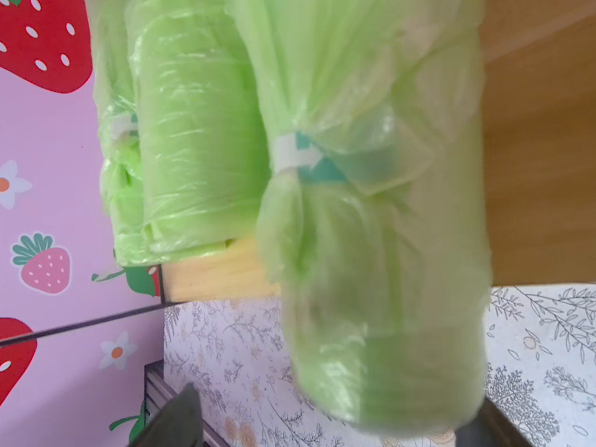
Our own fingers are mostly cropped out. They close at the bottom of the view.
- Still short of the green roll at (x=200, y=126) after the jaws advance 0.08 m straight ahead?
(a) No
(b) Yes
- (a)
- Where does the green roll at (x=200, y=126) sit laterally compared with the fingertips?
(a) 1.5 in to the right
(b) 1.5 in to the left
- (b)
